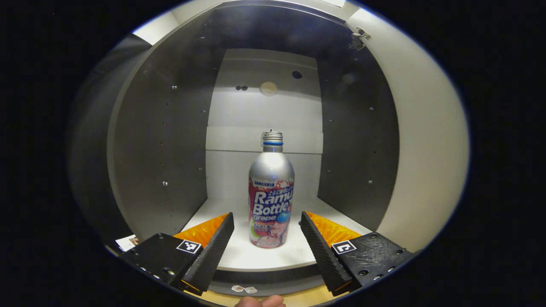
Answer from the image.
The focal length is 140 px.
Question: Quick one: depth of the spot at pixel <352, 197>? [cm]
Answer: 24.0 centimeters

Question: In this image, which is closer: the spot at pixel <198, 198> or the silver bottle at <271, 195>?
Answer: the silver bottle at <271, 195>

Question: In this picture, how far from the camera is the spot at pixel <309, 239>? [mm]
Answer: 106 millimeters

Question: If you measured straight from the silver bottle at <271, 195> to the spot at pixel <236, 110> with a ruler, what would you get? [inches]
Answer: 10.8 inches

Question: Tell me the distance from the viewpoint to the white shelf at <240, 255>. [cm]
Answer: 13.5 centimeters

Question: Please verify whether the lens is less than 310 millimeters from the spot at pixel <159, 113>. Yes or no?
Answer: yes

